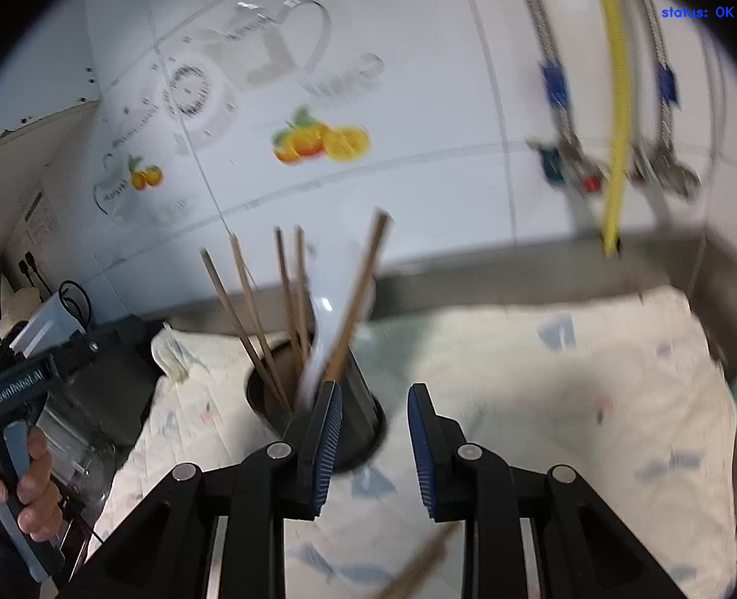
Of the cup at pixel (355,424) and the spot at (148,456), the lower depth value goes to the cup at pixel (355,424).
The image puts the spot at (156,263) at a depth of 405 millimetres.
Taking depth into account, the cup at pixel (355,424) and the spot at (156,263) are 383 millimetres apart.
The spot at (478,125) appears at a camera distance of 256 millimetres.
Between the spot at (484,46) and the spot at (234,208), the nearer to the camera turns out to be the spot at (484,46).
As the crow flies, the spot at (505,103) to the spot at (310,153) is 201 millimetres.
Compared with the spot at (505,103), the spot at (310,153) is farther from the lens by 57 millimetres.
